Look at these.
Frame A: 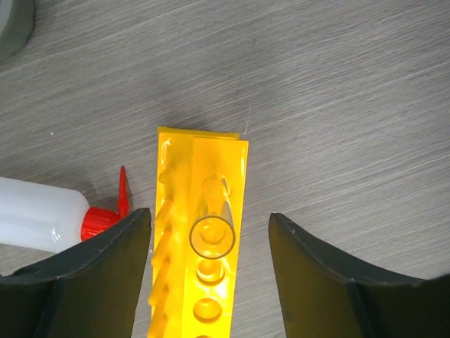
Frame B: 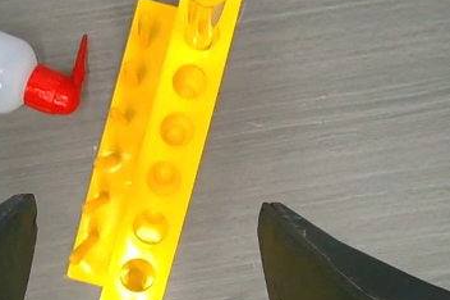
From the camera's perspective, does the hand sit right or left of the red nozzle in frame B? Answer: Right
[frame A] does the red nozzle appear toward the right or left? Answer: Left
